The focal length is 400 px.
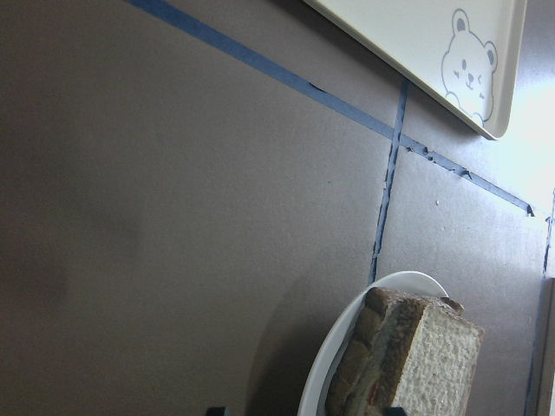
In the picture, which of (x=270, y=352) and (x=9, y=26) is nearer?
(x=9, y=26)

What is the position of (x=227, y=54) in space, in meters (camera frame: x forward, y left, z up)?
(0.236, 0.029, 0.092)

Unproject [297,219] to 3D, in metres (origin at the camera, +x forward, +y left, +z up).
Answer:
(0.275, -0.013, -0.006)

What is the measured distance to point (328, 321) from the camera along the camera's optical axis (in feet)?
0.98

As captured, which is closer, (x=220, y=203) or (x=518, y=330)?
(x=220, y=203)

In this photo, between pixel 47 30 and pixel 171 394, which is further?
pixel 171 394

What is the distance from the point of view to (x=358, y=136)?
1.022ft

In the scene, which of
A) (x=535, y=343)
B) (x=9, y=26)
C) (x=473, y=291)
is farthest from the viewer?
(x=535, y=343)

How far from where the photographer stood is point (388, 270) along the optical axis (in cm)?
34.3

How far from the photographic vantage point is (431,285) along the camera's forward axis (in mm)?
325

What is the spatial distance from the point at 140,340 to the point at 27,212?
8.4cm

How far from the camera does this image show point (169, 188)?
218mm

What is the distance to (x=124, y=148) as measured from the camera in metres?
0.20

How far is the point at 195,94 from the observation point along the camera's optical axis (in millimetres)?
225

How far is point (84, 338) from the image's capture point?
194mm

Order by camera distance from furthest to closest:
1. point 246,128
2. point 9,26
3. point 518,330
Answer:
point 518,330 → point 246,128 → point 9,26

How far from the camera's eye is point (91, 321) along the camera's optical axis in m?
0.20

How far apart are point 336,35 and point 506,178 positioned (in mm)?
308

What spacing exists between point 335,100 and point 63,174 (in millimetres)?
188

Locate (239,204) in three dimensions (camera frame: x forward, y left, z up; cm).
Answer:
(24.6, 2.3, 0.4)

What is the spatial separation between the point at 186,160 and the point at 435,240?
0.872ft

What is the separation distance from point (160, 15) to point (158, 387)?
7.82 inches

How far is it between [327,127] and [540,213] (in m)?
0.42
